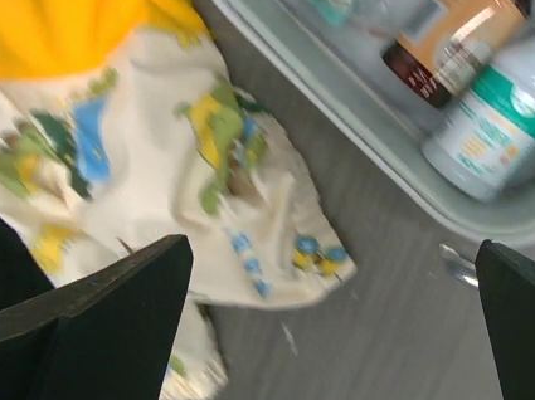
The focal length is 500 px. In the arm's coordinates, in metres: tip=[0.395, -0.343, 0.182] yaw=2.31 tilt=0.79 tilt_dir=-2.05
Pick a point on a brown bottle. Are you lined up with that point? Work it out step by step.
Brown bottle: at (480, 6)
Going straight down, the gripper lands at: (420, 181)
Offset right in the image ≈ 0.033 m
Offset up in the image ≈ 0.089 m
Image right, in the arm's axes = (cos(yaw), sin(yaw)) = (cos(2.31), sin(2.31)) = (-0.674, 0.739)
Image up, in the arm's axes = (-sin(yaw), cos(yaw)) = (-0.739, -0.674)
Move = offset right · image right + offset up · image up = 0.033 · (-0.674, 0.739) + 0.089 · (-0.739, -0.674) = (-0.088, -0.036) m
New position = tip + move = (0.395, -0.343) + (-0.088, -0.036) = (0.307, -0.379) m
Length of the move = √((-0.088)² + (-0.036)²) = 0.095 m
Lined up (within 0.02 m)? 0.095 ≥ 0.02, so no
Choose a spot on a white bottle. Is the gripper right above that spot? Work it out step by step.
White bottle: at (519, 97)
Going straight down, the gripper lands at: (420, 181)
Offset right in the image ≈ 0.052 m
Offset up in the image ≈ 0.048 m
Image right, in the arm's axes = (cos(yaw), sin(yaw)) = (cos(2.31), sin(2.31)) = (-0.674, 0.739)
Image up, in the arm's axes = (-sin(yaw), cos(yaw)) = (-0.739, -0.674)
Move = offset right · image right + offset up · image up = 0.052 · (-0.674, 0.739) + 0.048 · (-0.739, -0.674) = (-0.071, 0.006) m
New position = tip + move = (0.395, -0.343) + (-0.071, 0.006) = (0.324, -0.337) m
Length of the move = √((-0.071)² + 0.006²) = 0.071 m
Lined up (within 0.02 m)? 0.071 ≥ 0.02, so no
